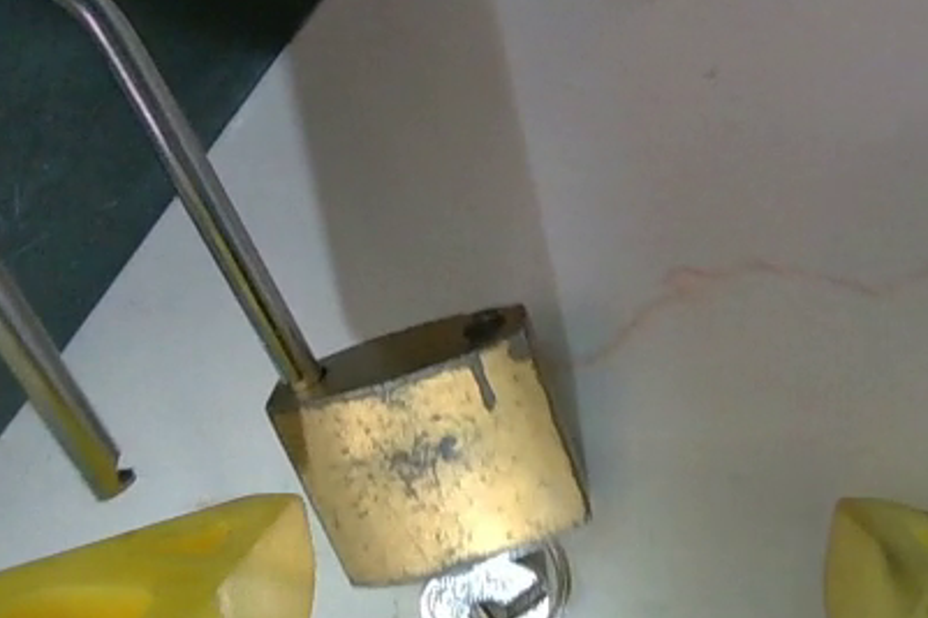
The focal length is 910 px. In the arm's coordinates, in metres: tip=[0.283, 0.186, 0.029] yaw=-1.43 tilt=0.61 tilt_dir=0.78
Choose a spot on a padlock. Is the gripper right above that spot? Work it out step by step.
Padlock: at (431, 447)
Where the gripper would land: (589, 524)
Gap right in the picture: about -0.013 m
Gap up in the picture: about 0.009 m
Picture right, in the arm's axes = (cos(yaw), sin(yaw)) = (cos(-1.43), sin(-1.43)) = (0.140, -0.990)
Picture up, in the arm's axes = (-sin(yaw), cos(yaw)) = (0.990, 0.140)
Move = gap right * picture right + gap up * picture up = -0.013 * (0.140, -0.990) + 0.009 * (0.990, 0.140) = (0.007, 0.014) m
Goal = tip + move = (0.283, 0.186) + (0.007, 0.014) = (0.290, 0.200) m
Length of the move = sqrt(0.007^2 + 0.014^2) = 0.016 m
Lined up (within 0.02 m)? 0.016 < 0.02, so yes
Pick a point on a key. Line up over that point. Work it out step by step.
Key: at (494, 602)
Where the gripper would land: (589, 524)
Gap right in the picture: about -0.016 m
Gap up in the picture: about -0.016 m
Picture right, in the arm's axes = (cos(yaw), sin(yaw)) = (cos(-1.43), sin(-1.43)) = (0.140, -0.990)
Picture up, in the arm's axes = (-sin(yaw), cos(yaw)) = (0.990, 0.140)
Move = gap right * picture right + gap up * picture up = -0.016 * (0.140, -0.990) + (-0.016) * (0.990, 0.140) = (-0.018, 0.014) m
Goal = tip + move = (0.283, 0.186) + (-0.018, 0.014) = (0.265, 0.200) m
Length of the move = sqrt((-0.018)^2 + 0.014^2) = 0.023 m
Lined up to begin with (within 0.02 m)? 0.023 >= 0.02, so no
